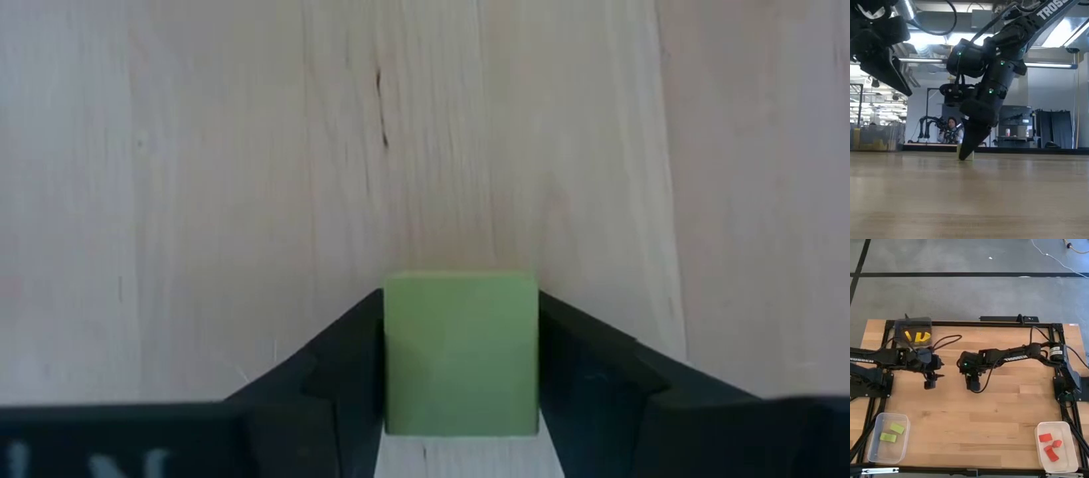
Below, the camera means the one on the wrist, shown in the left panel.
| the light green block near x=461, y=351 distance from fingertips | 29 mm |
